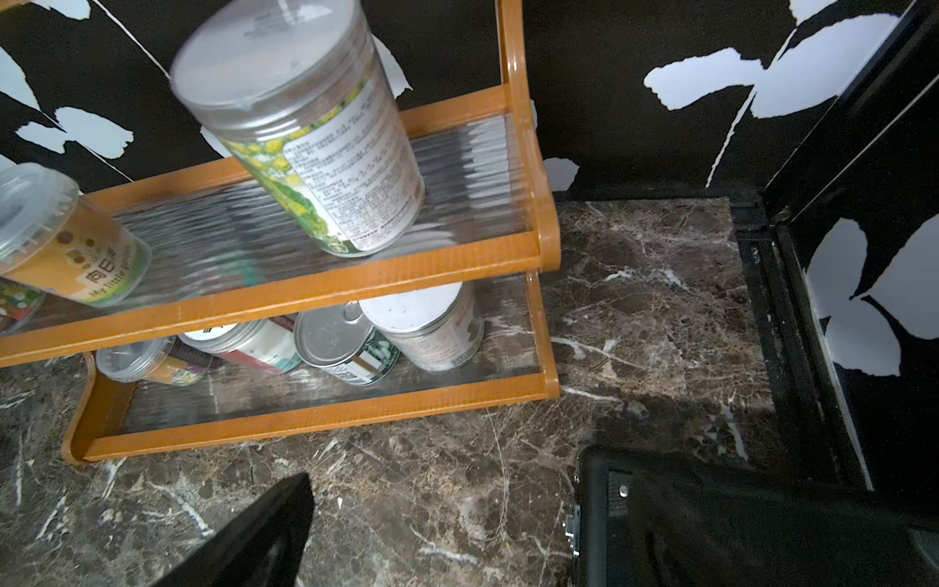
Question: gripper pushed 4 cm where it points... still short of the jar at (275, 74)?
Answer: Yes

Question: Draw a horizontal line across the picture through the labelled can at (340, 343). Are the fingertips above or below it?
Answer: Below

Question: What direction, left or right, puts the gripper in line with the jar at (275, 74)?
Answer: Left

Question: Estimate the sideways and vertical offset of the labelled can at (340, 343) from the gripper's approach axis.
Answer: 10.5 cm to the left / 6.3 cm down

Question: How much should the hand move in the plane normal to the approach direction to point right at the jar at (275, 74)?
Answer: 7.3 cm to the left / 10.4 cm up

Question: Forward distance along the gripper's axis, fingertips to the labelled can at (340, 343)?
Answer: 16.6 cm

